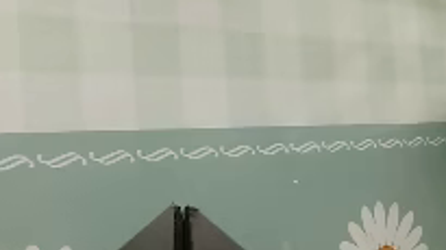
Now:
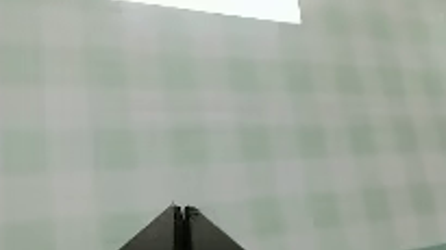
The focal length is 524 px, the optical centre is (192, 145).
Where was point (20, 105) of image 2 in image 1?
out of view
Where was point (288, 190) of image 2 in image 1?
[338, 29]
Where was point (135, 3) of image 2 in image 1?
out of view
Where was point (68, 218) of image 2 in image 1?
[90, 18]
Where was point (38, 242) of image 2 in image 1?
[53, 40]
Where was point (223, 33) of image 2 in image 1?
out of view
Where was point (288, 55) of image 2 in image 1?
out of view
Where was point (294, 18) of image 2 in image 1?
out of view
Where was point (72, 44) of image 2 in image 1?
out of view
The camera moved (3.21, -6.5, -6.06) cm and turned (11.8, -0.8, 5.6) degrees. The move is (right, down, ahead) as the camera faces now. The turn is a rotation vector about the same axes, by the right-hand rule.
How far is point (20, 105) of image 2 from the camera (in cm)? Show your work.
Match in image 1: out of view, so can't triangulate
Estimated depth ~ 43.7 cm
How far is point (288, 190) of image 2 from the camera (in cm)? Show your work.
Match in image 1: (338, 29)
Lens distortion: small
Corrected for the turn = (338, 29) rotated by (-11.8, 0.8, -5.6) degrees = (335, 125)
Parallax in y = 125 - 190 = -65 px
Pixels from centre = 125 - 145 = -20 px
Depth = (focal length * move down - pixels from centre * move ahead) / parallax = (524 * (-6.5) - (-20) * (-6.06)) / (-65) = (-3406 - 121.2) / (-65) = -3527.2 / (-65) = 54.3 cm
